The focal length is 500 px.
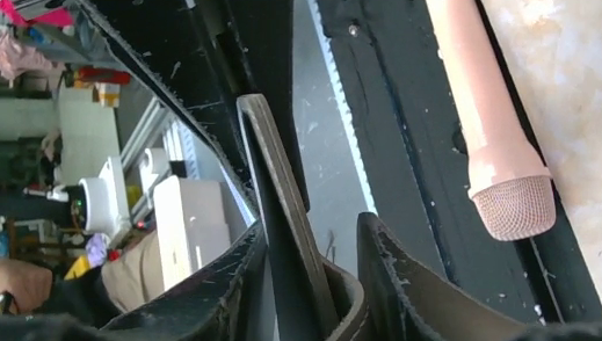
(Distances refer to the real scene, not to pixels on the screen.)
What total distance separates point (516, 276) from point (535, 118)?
0.102m

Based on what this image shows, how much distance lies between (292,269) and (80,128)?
5131 millimetres

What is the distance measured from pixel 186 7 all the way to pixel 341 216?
37.4cm

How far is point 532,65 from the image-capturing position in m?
0.299

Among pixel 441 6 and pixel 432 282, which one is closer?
pixel 432 282

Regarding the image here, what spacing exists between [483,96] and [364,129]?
13.3 cm

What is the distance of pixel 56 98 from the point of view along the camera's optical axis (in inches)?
212.36

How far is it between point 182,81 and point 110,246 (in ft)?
3.232

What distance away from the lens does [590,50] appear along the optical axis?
26.9 cm

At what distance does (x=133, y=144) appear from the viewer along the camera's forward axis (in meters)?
0.932

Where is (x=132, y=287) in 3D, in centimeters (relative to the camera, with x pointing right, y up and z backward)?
(-32.9, -22.9, -101.6)

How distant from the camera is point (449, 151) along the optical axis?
0.358 m

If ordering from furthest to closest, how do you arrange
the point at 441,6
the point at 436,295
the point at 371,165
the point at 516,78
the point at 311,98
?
the point at 311,98 → the point at 371,165 → the point at 441,6 → the point at 516,78 → the point at 436,295

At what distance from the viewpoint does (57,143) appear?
18.021 ft

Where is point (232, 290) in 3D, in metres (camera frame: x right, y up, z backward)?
(-0.012, -0.021, -0.089)

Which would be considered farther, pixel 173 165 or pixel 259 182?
pixel 173 165

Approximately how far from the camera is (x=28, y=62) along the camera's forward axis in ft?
10.004

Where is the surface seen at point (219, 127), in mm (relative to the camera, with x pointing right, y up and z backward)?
(-20, 11, -125)

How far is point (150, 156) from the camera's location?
2.849 ft

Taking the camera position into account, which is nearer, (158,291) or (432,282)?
(432,282)

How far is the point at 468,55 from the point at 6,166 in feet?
18.967

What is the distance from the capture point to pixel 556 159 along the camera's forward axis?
0.291m

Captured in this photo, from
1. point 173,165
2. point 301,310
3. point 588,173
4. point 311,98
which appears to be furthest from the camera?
point 173,165
